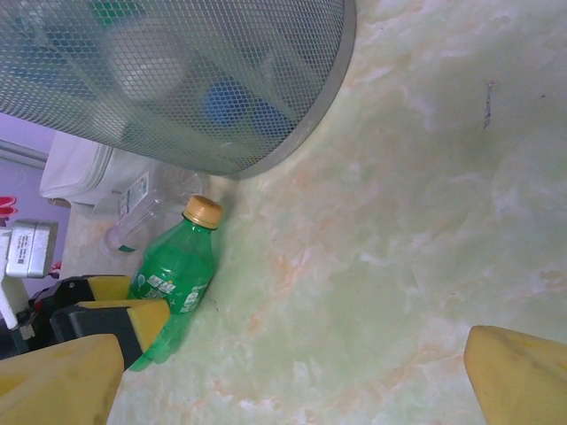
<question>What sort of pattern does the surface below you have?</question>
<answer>It has a marble-like pattern of pale green and cream with orange-brown patches.</answer>
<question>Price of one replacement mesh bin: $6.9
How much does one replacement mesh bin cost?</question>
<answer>$6.9</answer>
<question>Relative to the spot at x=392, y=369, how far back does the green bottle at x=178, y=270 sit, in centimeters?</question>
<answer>10.0</answer>
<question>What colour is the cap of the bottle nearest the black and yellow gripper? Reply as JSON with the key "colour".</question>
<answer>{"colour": "orange"}</answer>
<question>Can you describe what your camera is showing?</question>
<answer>A green plastic bottle lies on a marble-patterned surface near another gripper with yellow fingers, with a mesh bin holding some items and a clear plastic bottle close by.</answer>
